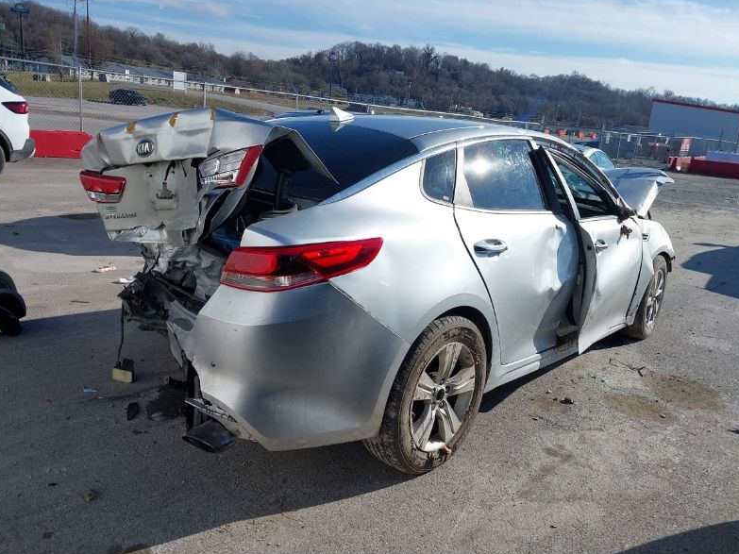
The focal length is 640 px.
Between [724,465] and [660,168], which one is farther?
[660,168]

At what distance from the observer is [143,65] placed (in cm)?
4217

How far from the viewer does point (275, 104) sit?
27.3 meters

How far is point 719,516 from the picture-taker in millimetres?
3207

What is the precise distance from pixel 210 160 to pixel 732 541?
3.08 metres

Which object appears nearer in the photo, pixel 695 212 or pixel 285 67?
pixel 695 212

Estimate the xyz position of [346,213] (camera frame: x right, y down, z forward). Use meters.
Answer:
(-0.10, -0.29, 2.94)

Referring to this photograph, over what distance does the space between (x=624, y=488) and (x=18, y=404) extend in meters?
3.48

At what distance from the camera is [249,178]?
3004 millimetres

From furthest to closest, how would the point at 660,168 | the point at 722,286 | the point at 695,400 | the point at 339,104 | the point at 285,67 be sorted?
the point at 285,67, the point at 660,168, the point at 339,104, the point at 722,286, the point at 695,400

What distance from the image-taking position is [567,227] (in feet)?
13.7

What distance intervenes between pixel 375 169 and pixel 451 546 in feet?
6.04

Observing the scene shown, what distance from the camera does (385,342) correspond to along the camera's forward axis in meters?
2.90

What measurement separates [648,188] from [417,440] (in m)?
3.58

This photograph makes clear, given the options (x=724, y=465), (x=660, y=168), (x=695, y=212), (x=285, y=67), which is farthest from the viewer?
(x=285, y=67)

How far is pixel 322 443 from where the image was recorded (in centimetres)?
291

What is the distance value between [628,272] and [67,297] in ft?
15.6

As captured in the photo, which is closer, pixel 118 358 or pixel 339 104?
pixel 118 358

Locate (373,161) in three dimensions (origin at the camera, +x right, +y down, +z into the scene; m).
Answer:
(0.02, -0.61, 3.35)

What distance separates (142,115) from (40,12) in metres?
46.7

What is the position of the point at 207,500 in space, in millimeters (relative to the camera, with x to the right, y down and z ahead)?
(-779, 1074, 3075)

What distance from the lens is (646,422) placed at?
13.7 feet

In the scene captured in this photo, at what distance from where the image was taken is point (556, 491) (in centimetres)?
335
